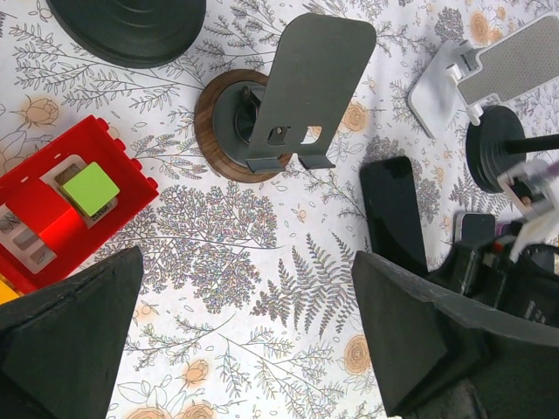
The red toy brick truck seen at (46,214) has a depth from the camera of 21.3 cm.
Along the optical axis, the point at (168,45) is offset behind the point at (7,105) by 4.0 cm.
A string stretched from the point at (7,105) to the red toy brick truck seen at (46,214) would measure 7.7 cm.
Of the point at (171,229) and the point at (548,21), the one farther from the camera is the point at (548,21).
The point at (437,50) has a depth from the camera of 44.9 cm.
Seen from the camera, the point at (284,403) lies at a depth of 33.7 cm.
